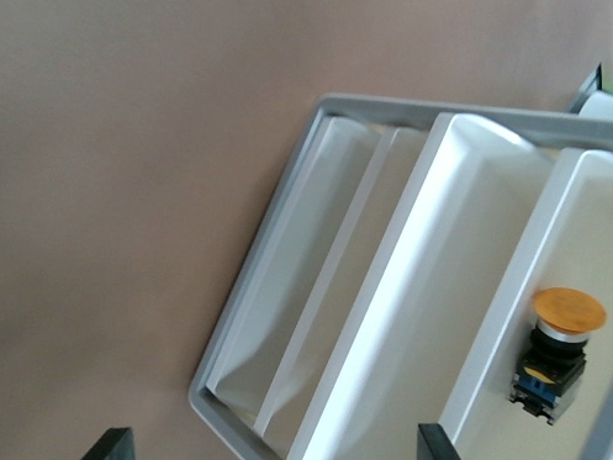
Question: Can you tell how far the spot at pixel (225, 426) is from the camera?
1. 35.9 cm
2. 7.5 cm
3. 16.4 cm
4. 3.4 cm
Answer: 1

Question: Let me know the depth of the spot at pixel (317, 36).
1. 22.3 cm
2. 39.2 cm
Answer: 2

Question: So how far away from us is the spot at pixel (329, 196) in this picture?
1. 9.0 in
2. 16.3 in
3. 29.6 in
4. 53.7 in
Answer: 2

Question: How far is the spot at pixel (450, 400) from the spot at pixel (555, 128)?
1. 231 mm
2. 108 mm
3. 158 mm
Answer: 3

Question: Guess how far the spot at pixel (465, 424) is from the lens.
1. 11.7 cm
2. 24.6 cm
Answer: 2

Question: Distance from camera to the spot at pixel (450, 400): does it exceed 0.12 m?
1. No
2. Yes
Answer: 2

